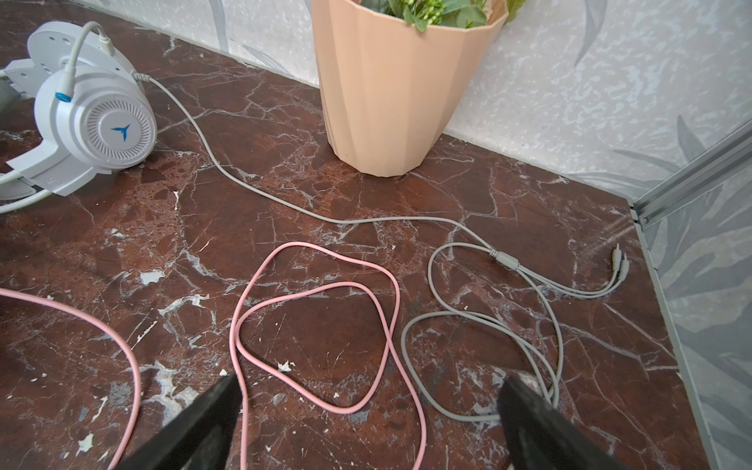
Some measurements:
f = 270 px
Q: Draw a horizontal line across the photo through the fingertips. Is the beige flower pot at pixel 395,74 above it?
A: yes
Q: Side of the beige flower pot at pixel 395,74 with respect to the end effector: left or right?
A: right
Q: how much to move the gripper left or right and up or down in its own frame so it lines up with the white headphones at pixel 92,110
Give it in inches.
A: 10.2 in to the left, 3.0 in up
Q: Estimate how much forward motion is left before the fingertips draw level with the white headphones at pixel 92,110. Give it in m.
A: 0.218 m
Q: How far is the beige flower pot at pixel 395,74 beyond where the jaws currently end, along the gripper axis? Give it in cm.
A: 21.4 cm
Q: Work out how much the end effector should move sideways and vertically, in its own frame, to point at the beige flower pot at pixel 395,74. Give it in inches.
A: 1.2 in to the right, 4.0 in up
